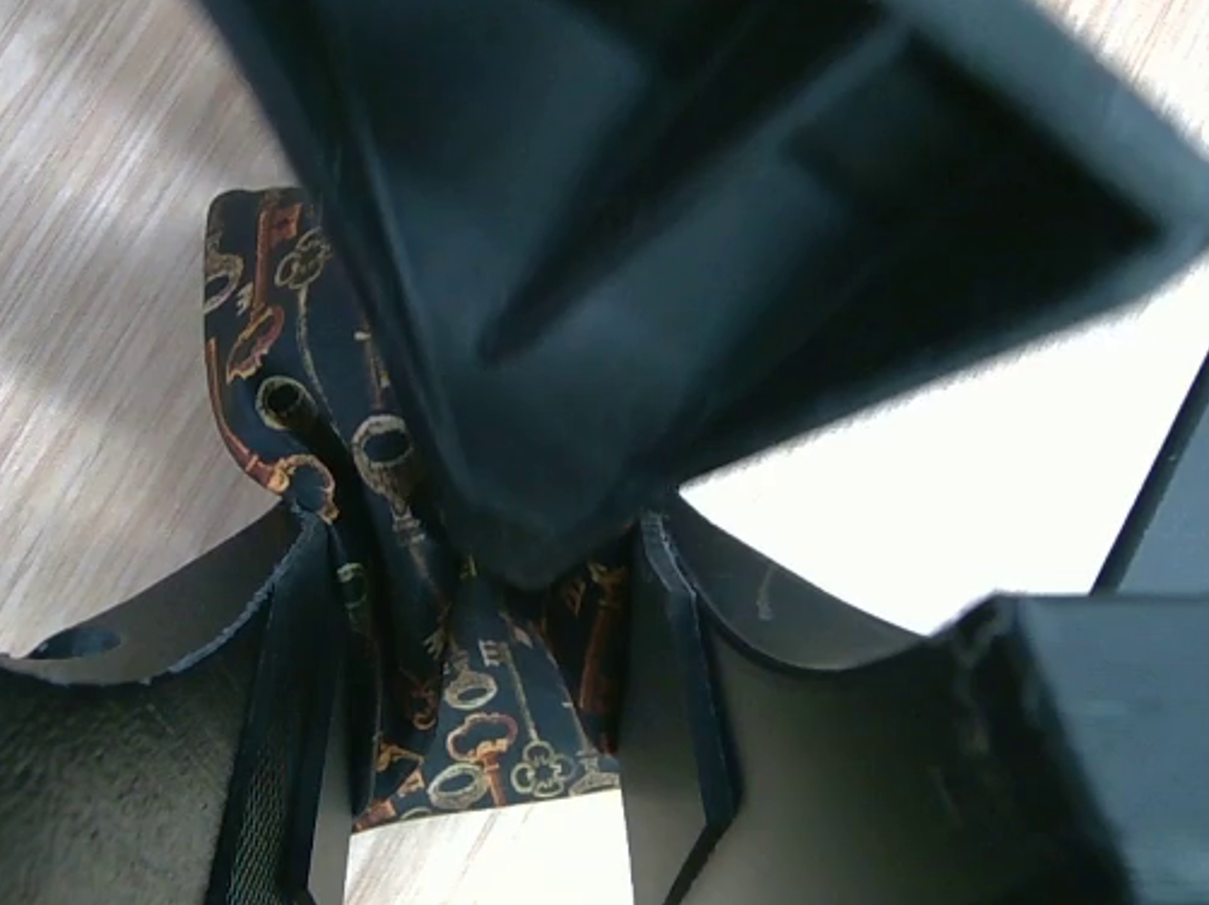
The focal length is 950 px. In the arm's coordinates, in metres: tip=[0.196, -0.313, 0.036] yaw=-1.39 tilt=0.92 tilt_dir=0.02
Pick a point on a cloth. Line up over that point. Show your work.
Cloth: at (487, 687)
Going straight down, the gripper lands at: (486, 472)
Offset right in the image ~ -0.006 m
Offset up in the image ~ -0.023 m
Image right, in the arm's axes = (cos(yaw), sin(yaw)) = (cos(-1.39), sin(-1.39)) = (0.180, -0.984)
Image up, in the arm's axes = (-sin(yaw), cos(yaw)) = (0.984, 0.180)
Move = offset right * image right + offset up * image up = -0.006 * (0.180, -0.984) + (-0.023) * (0.984, 0.180) = (-0.024, 0.002) m
Target = tip + move = (0.196, -0.313) + (-0.024, 0.002) = (0.172, -0.311) m
Distance to move = sqrt((-0.024)**2 + 0.002**2) = 0.024 m
Lined up before the move (within 0.02 m)? 0.024 >= 0.02, so no
